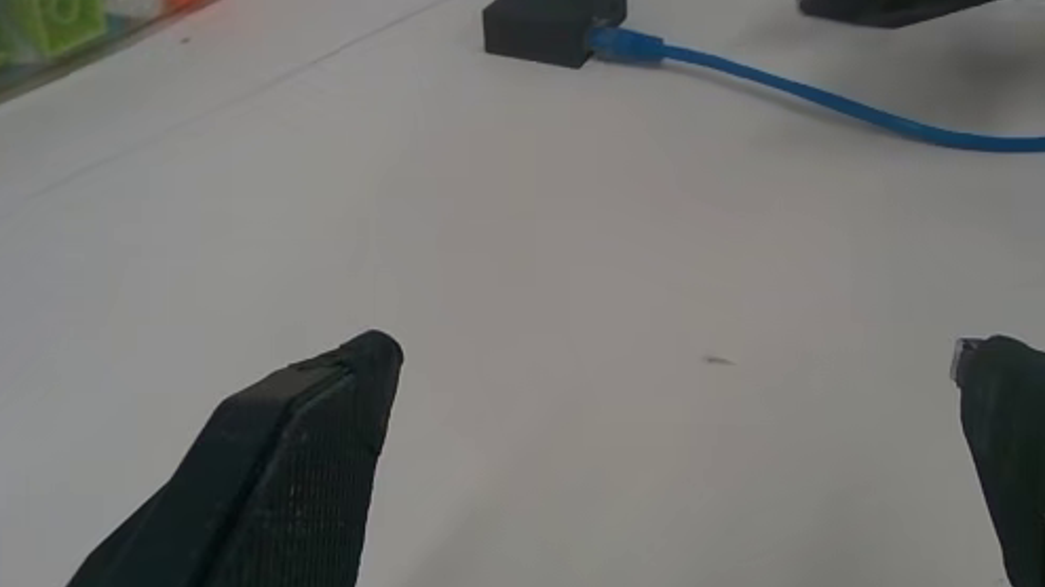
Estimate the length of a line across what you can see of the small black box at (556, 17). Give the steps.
Real span ≈ 5.1 cm
Edge pixels: (489, 7), (610, 25)
Apparent span = √((610 - 489)² + (25 - 7)²) = 122 px
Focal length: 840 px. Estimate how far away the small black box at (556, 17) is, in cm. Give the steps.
Depth = focal length · real span / apparent span = 840 · 5.1 / 122 = 35.1 cm
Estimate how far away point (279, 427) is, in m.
0.072
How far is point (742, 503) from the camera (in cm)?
17.4
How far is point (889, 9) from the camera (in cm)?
24.9
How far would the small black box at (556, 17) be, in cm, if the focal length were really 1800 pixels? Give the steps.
Depth = focal length · real span / apparent span = 1800 · 5.1 / 122 = 75.2 cm
